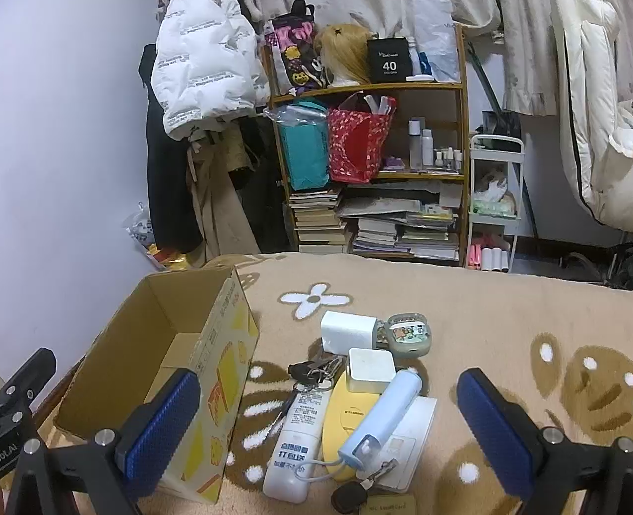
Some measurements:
What's the depth of the blanket at <552, 310> in this frame in metres?
Answer:
about 0.36 m
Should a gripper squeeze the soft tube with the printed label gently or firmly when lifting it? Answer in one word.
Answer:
Gently
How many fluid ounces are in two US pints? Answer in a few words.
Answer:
32 fluid ounces
Give me the depth of the spot at <555, 85>. In metres, please.
Answer:
about 0.74 m
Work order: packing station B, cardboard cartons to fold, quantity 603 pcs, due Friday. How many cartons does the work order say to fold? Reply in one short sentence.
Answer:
The work order says to fold 603 pcs.
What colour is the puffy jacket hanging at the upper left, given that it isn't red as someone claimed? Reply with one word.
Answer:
White
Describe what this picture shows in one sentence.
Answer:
Two gripper arms with blue pads reach over a bed with a tan patterned cover, where an open cardboard box sits beside a pile of small items, with shelves and hanging clothes behind.
